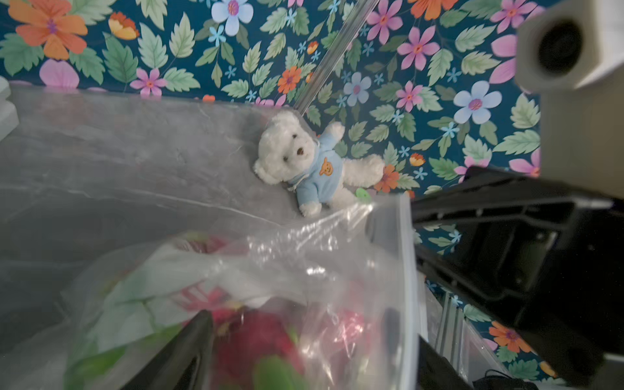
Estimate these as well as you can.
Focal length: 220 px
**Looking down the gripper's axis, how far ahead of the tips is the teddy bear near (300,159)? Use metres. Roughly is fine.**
about 0.36 metres

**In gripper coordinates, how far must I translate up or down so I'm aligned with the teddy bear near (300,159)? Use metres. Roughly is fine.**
down: 0.05 metres

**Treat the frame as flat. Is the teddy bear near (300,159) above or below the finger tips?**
above

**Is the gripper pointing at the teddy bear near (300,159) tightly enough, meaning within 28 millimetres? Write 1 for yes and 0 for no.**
0

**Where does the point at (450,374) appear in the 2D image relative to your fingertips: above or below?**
below

